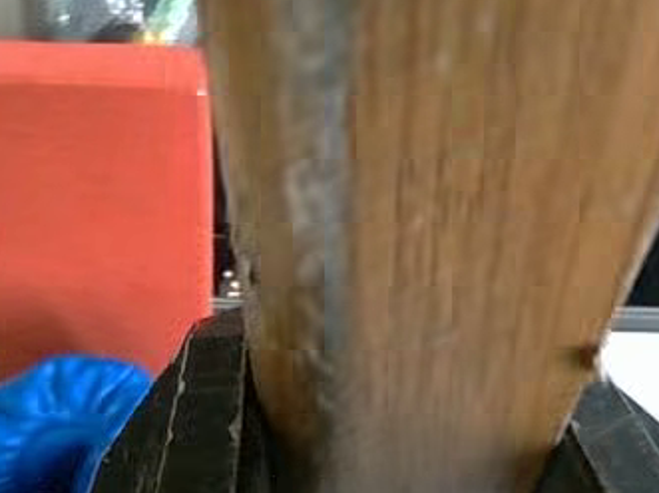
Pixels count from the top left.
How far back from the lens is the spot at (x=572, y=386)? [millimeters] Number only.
65

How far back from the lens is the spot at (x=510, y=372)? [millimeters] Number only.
63

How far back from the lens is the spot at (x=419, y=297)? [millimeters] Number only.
66

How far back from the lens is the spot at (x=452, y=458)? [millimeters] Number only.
70

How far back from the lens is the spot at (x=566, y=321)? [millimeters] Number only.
63

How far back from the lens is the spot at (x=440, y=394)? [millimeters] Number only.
64

